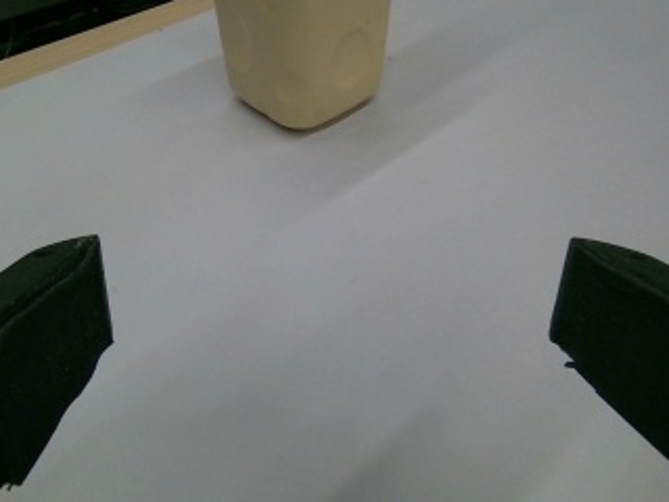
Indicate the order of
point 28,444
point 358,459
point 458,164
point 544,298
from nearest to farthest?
point 28,444 < point 358,459 < point 544,298 < point 458,164

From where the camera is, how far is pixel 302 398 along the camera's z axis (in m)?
0.172

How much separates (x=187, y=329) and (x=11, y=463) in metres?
0.130

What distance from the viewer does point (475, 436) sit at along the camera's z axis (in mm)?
166

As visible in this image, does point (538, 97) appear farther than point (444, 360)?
Yes

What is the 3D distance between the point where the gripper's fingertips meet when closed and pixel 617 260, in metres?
0.056

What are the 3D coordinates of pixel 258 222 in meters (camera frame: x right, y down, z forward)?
(-0.040, -0.014, 0.232)

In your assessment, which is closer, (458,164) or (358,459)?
(358,459)

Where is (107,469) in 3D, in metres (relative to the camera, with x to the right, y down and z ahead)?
(-0.079, 0.077, 0.152)

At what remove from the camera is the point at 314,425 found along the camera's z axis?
0.166 m

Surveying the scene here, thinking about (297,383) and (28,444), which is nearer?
(28,444)

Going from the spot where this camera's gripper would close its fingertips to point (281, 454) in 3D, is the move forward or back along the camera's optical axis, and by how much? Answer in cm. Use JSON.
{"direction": "forward", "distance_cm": 4.6}

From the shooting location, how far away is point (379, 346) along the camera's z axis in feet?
0.616

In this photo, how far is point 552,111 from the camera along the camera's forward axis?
0.991 ft

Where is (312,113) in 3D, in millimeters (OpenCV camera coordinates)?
(-13, -80, 267)

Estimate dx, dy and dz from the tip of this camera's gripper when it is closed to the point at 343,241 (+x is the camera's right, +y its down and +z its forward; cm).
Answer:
(0.3, -0.7, 11.3)

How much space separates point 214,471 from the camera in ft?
0.503

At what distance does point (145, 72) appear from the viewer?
0.331 metres

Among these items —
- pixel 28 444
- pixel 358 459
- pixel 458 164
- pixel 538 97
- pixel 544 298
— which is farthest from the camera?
pixel 538 97

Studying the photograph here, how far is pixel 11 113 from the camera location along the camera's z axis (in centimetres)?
29.3

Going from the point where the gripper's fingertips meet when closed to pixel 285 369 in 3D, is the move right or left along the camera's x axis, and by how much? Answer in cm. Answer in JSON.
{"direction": "left", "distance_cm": 2.1}

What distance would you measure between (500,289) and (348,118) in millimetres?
148

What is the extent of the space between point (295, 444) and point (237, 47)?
219 mm

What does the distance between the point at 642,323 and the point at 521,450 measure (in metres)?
0.105

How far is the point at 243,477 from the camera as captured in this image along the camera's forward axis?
0.153m

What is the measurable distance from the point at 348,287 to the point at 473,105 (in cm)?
17.2

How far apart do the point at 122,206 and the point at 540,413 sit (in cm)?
21.8
